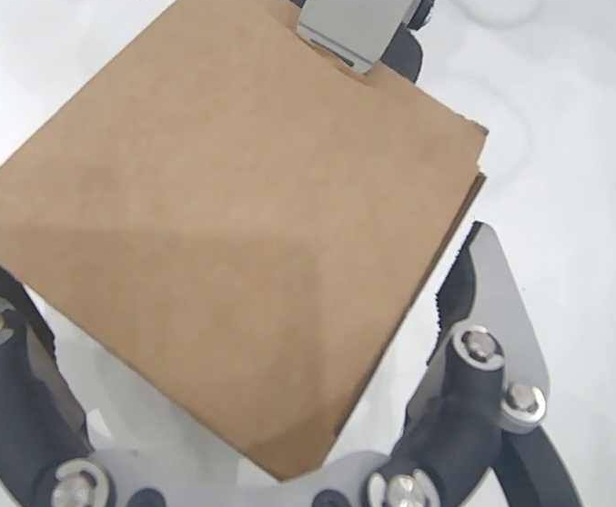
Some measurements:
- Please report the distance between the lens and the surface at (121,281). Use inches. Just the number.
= 3.1
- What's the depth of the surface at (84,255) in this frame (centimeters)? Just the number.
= 7.7
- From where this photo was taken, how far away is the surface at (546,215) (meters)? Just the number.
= 0.213
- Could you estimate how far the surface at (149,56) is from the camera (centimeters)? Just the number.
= 9.1
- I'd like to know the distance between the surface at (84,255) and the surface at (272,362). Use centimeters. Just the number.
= 4.1
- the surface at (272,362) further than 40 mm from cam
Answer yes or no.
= yes
